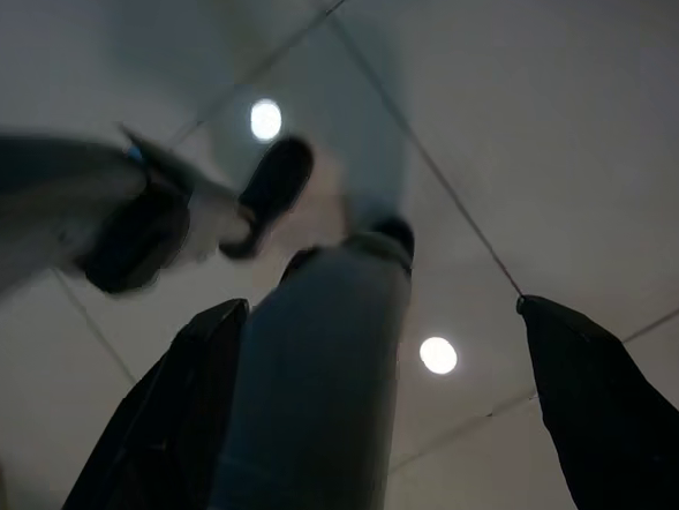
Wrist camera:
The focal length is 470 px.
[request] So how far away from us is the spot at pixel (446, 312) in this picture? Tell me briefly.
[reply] Along the camera's viewing axis, the spot at pixel (446, 312) is 61 cm out.
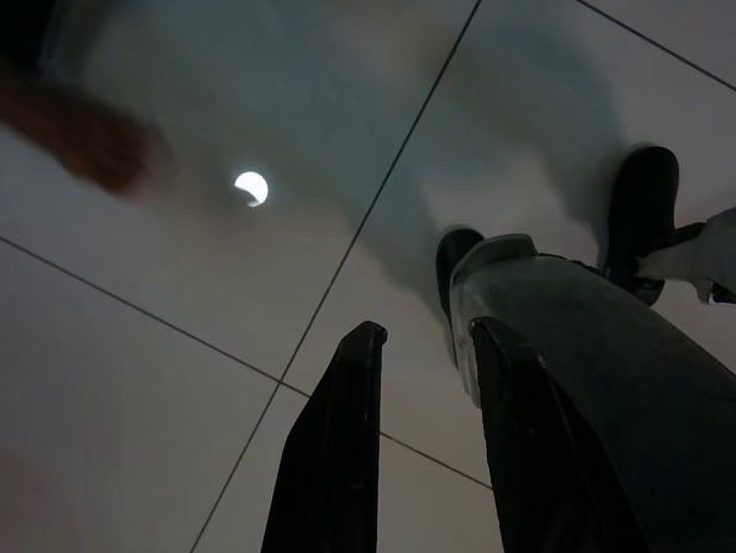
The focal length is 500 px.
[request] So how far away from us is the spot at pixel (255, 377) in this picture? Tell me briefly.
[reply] Along the camera's viewing axis, the spot at pixel (255, 377) is 64 cm out.
